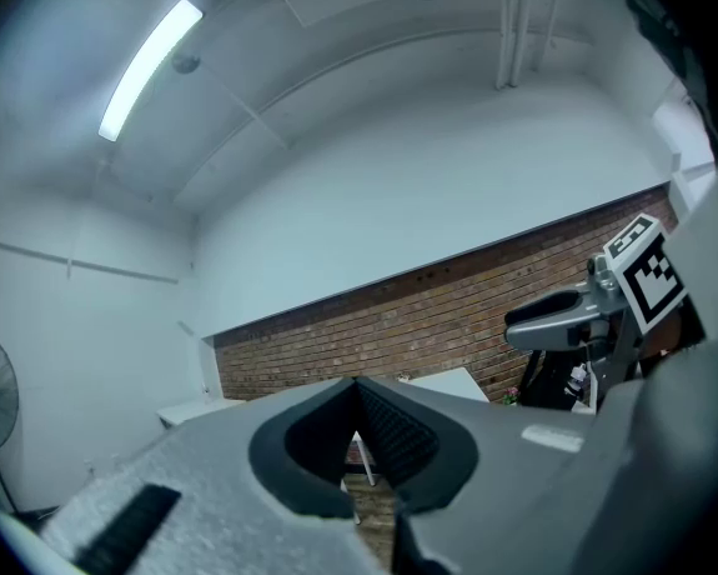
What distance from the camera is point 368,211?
4.018 feet

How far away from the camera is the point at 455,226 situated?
1.04 m

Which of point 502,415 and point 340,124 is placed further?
point 340,124

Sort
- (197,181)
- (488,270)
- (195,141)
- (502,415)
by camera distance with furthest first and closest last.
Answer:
1. (197,181)
2. (195,141)
3. (488,270)
4. (502,415)

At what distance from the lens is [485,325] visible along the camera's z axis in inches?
41.25

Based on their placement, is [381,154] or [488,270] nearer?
[488,270]

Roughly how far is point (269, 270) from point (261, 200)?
2.426ft

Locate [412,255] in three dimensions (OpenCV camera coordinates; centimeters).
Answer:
(32.4, -19.1, 110.9)

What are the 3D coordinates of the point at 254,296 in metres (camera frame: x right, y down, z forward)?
(-0.892, 0.080, 1.467)

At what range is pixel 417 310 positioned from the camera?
1193 millimetres

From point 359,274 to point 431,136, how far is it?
1.17 metres

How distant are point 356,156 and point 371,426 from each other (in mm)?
1643

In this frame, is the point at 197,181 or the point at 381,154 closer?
the point at 381,154

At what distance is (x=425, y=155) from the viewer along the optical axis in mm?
1142

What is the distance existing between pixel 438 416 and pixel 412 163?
147.7 centimetres

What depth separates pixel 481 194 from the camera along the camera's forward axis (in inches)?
39.68

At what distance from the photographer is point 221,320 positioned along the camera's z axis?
1.58 metres

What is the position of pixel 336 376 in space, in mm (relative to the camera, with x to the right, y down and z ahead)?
(-161, 661, 1305)

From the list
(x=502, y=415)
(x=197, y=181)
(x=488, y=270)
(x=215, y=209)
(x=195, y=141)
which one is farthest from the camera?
(x=215, y=209)

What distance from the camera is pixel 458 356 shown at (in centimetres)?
107.3

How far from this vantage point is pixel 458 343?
3.561ft

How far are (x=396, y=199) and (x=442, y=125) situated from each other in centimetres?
76.7

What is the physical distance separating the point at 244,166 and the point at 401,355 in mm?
2378
